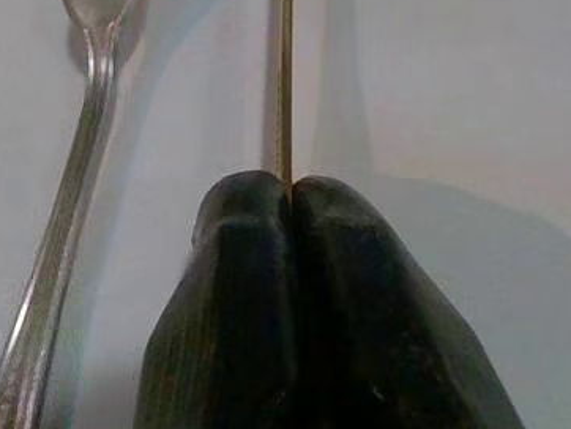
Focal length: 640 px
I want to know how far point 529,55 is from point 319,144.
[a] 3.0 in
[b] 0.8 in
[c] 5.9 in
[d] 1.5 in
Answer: d
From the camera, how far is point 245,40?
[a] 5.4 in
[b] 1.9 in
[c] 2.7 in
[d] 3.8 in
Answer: a
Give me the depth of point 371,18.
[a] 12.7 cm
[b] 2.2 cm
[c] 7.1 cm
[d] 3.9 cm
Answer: a
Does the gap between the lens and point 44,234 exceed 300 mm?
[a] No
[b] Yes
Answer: a
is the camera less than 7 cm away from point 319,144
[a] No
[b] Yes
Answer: a
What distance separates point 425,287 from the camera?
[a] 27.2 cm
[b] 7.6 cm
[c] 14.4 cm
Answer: b
